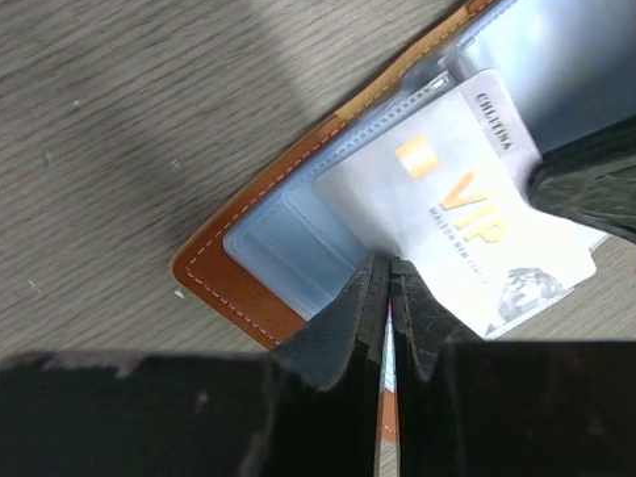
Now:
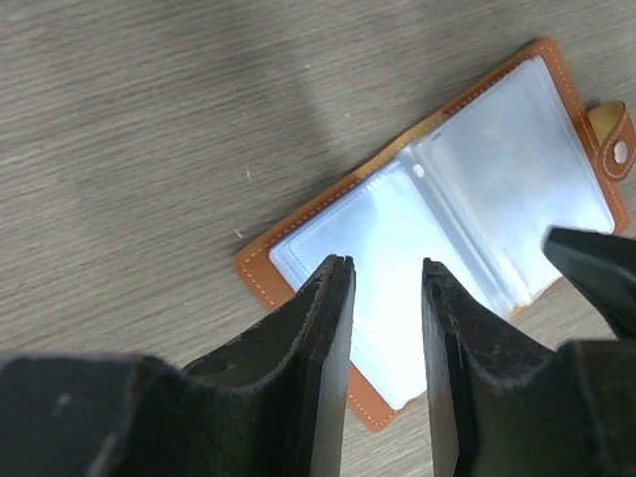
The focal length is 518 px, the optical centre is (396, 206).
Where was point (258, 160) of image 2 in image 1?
[43, 263]
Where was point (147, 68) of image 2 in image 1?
out of view
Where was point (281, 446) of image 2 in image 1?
on the gripper
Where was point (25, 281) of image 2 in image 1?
out of view
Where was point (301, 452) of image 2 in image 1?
on the gripper
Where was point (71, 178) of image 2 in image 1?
out of view
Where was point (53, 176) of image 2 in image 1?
out of view
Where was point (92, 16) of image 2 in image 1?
out of view
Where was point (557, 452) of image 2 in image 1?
on the gripper
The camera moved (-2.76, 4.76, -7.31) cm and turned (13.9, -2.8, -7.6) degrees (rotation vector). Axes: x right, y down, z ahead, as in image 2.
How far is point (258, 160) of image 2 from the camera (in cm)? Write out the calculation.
Match in image 1: (43, 263)
Lens distortion: small
Without the rotation = (43, 263) rotated by (-13.9, 2.8, 7.6) degrees = (51, 344)
Disparity in x = 51 − 258 = -207 px
Pixels from centre = 51 − 396 = -345 px
Depth = (focal length × move right − pixels from centre × move ahead) ÷ disparity = (518 × (-2.76) − (-345) × (-7.31)) ÷ (-207) = (-1429.68 − 2521.95) ÷ (-207) = -3951.63 ÷ (-207) = 19.1 cm
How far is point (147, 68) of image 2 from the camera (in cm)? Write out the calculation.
Match in image 1: out of view, so can't triangulate
Estimated depth ≈ 17.0 cm
